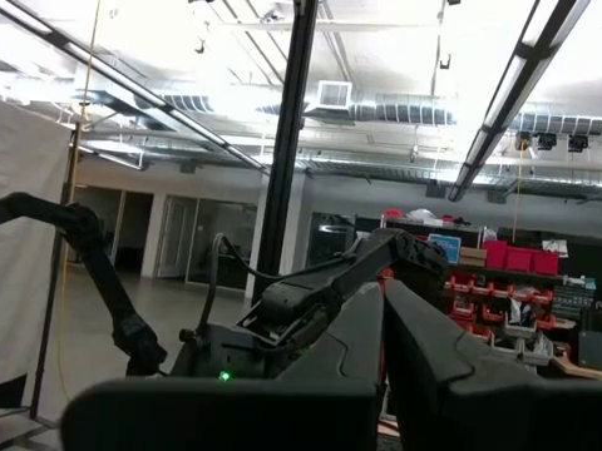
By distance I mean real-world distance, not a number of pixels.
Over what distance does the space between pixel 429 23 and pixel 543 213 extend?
3.088 metres

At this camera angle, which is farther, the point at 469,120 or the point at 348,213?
the point at 348,213

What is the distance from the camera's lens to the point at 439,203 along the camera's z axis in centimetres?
505.6

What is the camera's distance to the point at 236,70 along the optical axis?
4037 millimetres

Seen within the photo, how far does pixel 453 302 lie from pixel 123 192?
467.7 cm

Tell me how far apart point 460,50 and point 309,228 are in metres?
2.799

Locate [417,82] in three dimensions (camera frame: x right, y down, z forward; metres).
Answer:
(1.108, -1.365, 3.760)

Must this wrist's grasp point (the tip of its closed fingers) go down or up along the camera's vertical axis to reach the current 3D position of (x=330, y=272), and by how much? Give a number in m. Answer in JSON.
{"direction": "down", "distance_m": 0.037}

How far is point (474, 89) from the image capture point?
3.693 meters

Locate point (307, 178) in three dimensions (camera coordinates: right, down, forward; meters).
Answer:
(0.106, -0.619, 5.370)

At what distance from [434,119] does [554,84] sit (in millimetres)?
1090

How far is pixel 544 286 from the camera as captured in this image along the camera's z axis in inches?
92.12

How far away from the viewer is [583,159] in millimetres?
4352

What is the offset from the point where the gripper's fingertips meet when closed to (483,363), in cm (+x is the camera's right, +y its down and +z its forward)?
(0.8, 0.2, -4.7)

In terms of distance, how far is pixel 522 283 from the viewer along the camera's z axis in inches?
93.24

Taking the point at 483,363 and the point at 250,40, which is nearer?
the point at 483,363

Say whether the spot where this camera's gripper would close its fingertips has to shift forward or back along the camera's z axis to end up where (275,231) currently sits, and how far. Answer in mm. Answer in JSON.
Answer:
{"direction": "forward", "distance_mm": 711}

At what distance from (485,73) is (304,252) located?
2.932 metres

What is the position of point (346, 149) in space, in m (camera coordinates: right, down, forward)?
(0.586, -0.949, 5.051)

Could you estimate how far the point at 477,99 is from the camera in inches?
143.83

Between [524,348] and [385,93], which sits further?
[385,93]

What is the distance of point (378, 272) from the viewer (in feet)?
1.667

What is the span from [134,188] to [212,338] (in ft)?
18.492

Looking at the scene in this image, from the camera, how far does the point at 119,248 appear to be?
546.9 centimetres

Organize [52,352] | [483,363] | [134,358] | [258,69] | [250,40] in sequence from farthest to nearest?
1. [258,69]
2. [250,40]
3. [52,352]
4. [134,358]
5. [483,363]

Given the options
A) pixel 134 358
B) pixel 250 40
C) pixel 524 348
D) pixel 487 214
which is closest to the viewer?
pixel 134 358

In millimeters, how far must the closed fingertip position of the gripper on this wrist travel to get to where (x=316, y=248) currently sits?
5099
